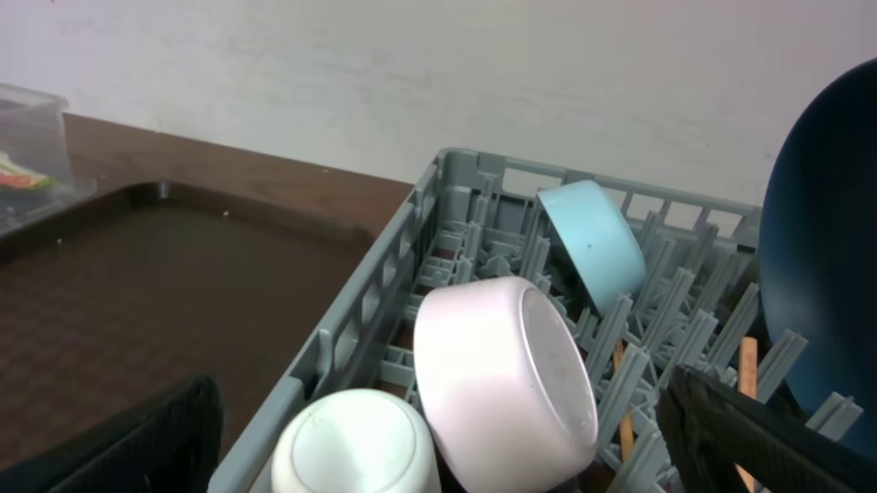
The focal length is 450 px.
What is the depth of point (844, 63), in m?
0.473
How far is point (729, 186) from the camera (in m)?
0.548
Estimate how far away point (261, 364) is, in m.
0.311
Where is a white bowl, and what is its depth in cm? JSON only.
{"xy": [507, 397], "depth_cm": 18.9}
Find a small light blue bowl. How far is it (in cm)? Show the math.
Pixel: (589, 223)
Endpoints: (569, 254), (626, 224)
Size in the image = √((626 - 569)² + (254 - 224)²) = 64 px
Actual size ≈ 4.9 cm
Distance = focal length · actual size / size in the image = 450 · 4.9 / 64 = 34.5 cm
